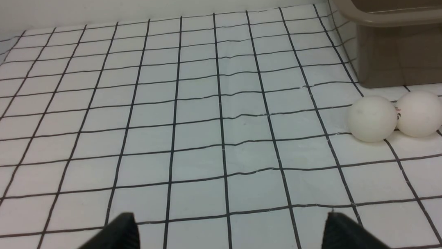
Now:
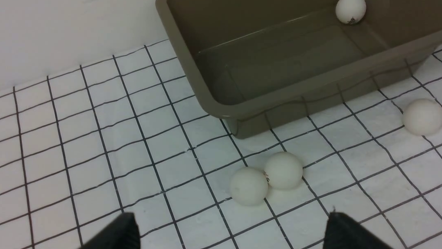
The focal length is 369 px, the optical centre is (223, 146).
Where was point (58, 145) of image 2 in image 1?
[175, 63]
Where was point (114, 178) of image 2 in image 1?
[220, 95]
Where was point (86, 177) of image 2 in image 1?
[193, 89]
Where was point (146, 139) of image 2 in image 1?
[261, 72]
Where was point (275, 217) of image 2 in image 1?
[397, 160]
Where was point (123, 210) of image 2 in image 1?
[222, 121]
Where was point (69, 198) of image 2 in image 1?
[173, 101]
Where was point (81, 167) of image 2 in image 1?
[191, 81]
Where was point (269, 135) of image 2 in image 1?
[403, 90]
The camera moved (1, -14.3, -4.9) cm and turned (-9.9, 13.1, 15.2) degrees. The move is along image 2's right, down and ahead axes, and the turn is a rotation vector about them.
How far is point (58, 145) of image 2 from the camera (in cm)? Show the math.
Match in image 1: (175, 63)
Lens distortion: small
Without the rotation = (175, 63) rotated by (9.9, -13.1, -15.2) degrees = (48, 15)
Disparity in y = 15 - 145 = -130 px
Pixels from centre = 15 - 146 = -131 px
Depth = (focal length × move down - pixels from centre × move ahead) / disparity = (369 × (-14.3) - (-131) × (-4.9)) / (-130) = (-5276.7 - 641.9) / (-130) = -5918.6 / (-130) = 45.5 cm
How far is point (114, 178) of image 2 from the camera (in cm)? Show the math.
Match in image 1: (220, 95)
Lens distortion: small
Without the rotation = (220, 95) rotated by (9.9, -13.1, -15.2) degrees = (109, 40)
Disparity in y = 40 - 178 = -138 px
Pixels from centre = 40 - 146 = -106 px
Depth = (focal length × move down - pixels from centre × move ahead) / disparity = (369 × (-14.3) - (-106) × (-4.9)) / (-138) = (-5276.7 - 519.4) / (-138) = -5796.1 / (-138) = 42.0 cm
